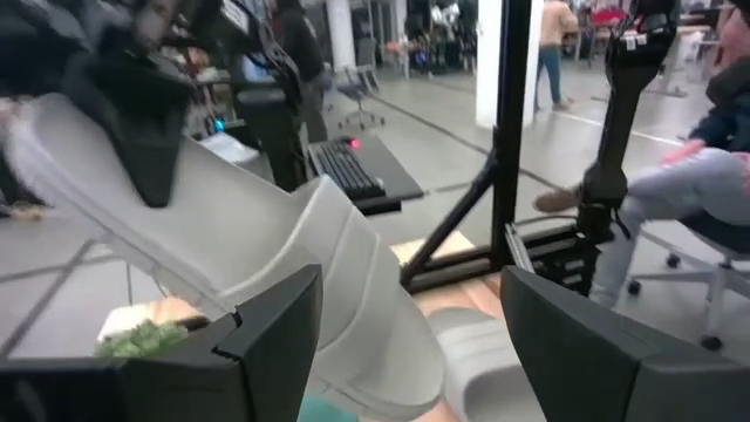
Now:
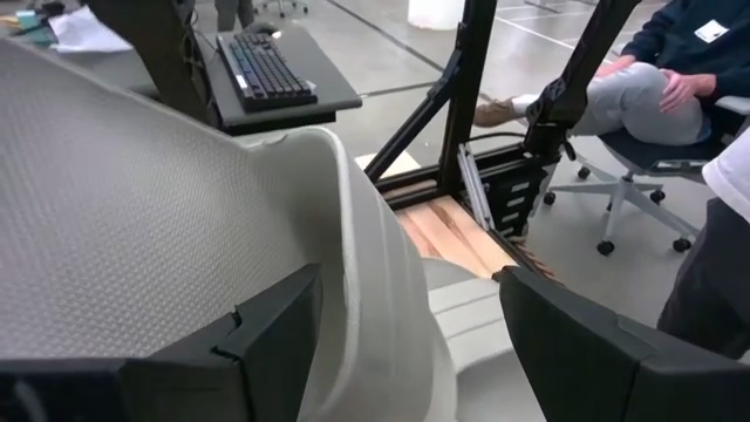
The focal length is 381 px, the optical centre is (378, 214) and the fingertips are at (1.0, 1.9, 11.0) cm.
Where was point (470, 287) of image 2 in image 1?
[491, 325]
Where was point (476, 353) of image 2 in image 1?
[486, 367]
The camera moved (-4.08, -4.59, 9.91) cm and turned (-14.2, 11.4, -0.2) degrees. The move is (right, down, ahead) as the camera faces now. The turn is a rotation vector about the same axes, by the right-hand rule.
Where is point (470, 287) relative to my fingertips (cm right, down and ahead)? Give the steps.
In image 1: (491, 325)
Lens distortion: small
Corrected for the turn = (491, 325) rotated by (14.2, -11.4, 0.2) degrees = (409, 225)
Shift in y = 225 - 287 = -62 px
Pixels from centre = 225 - 214 = 11 px
Depth = (focal length * move down - pixels from centre * move ahead) / shift = (381 * (-4.59) - 11 * 9.91) / (-62) = (-1748.79 - 109.01) / (-62) = -1857.8 / (-62) = 30.0 cm
Right of the camera = (x - centre x) * depth / focal length = (470 - 378) * 30.0 / 381 = 7.2 cm
Down from the camera = (y - centre y) * depth / focal length = (287 - 214) * 30.0 / 381 = 5.7 cm
Offset = (right, down, depth) - fingertips = (7.2, 5.7, 30.0) - (1.0, 1.9, 11.0) = (6.2, 3.8, 19.0) cm
Between the fingers? no
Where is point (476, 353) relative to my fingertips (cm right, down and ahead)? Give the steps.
In image 1: (486, 367)
Lens distortion: small
Corrected for the turn = (486, 367) rotated by (14.2, -11.4, 0.2) degrees = (403, 262)
Shift in y = 262 - 353 = -91 px
Pixels from centre = 262 - 214 = 48 px
Depth = (focal length * move down - pixels from centre * move ahead) / shift = (381 * (-4.59) - 48 * 9.91) / (-91) = (-1748.79 - 475.68) / (-91) = -2224.47 / (-91) = 24.4 cm
Right of the camera = (x - centre x) * depth / focal length = (476 - 378) * 24.4 / 381 = 6.3 cm
Down from the camera = (y - centre y) * depth / focal length = (353 - 214) * 24.4 / 381 = 8.9 cm
Offset = (right, down, depth) - fingertips = (6.3, 8.9, 24.4) - (1.0, 1.9, 11.0) = (5.3, 7.0, 13.4) cm
Between the fingers? no
